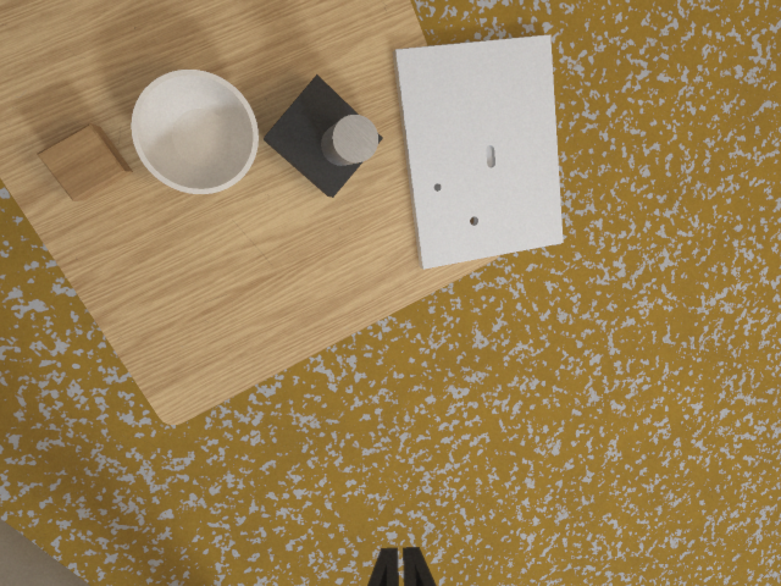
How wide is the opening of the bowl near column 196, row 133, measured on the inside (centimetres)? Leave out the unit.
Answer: 7.8
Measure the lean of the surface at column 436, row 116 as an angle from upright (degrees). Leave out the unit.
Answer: 90
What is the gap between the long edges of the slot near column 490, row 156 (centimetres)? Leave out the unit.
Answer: 0.8
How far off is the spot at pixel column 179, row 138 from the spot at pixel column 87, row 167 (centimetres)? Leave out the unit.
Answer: 7.0
